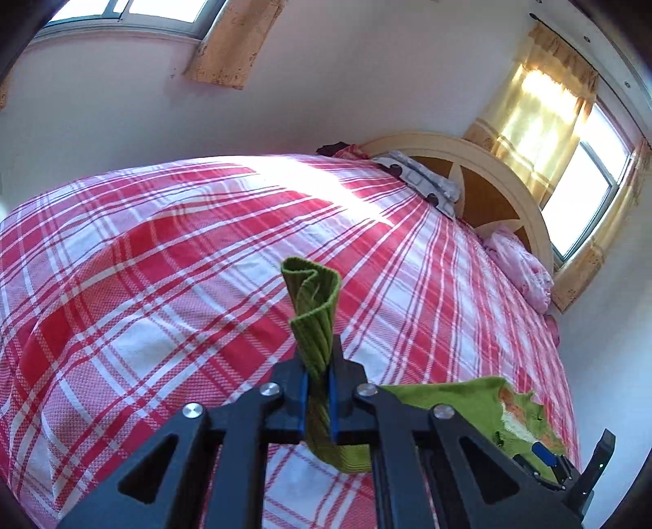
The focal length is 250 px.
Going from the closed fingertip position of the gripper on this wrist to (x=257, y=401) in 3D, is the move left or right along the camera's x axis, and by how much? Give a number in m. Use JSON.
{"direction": "left", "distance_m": 0.018}

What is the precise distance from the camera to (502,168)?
1199 mm

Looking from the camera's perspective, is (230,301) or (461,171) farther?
(461,171)

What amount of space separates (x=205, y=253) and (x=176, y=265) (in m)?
0.041

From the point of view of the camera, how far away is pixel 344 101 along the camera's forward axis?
1553mm

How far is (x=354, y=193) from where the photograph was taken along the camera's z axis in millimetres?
685

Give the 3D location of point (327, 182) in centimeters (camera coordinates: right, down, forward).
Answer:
(2.6, -26.4, 65.0)

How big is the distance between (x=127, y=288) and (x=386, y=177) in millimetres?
1224

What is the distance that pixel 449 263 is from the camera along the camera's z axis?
2.200 feet

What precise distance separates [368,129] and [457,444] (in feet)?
6.352

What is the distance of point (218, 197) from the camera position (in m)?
0.354

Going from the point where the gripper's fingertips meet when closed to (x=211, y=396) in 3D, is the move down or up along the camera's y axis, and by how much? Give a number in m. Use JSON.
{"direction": "down", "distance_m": 0.056}

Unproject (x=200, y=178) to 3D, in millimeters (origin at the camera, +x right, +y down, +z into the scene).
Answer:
(-202, -172, 373)

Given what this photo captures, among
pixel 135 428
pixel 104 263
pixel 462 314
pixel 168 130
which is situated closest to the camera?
pixel 135 428

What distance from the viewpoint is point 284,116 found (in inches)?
55.49

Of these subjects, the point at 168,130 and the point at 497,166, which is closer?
the point at 168,130

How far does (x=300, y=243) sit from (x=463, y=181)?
5.081ft

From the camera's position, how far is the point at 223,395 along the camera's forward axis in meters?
0.171

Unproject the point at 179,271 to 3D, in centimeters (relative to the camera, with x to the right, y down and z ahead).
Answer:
(-14.2, -0.7, 22.9)

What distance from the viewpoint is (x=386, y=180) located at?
109.3 cm

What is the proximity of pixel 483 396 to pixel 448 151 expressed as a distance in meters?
1.615

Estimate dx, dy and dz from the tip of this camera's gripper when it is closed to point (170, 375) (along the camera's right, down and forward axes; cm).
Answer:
(-11.4, 4.1, 2.8)

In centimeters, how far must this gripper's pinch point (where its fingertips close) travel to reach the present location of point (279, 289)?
15.6

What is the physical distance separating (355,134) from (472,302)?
1.591 metres

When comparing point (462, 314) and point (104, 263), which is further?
point (462, 314)

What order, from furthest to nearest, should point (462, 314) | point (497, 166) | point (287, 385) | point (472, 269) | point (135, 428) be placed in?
point (497, 166), point (472, 269), point (462, 314), point (135, 428), point (287, 385)

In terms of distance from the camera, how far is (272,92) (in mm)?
1168
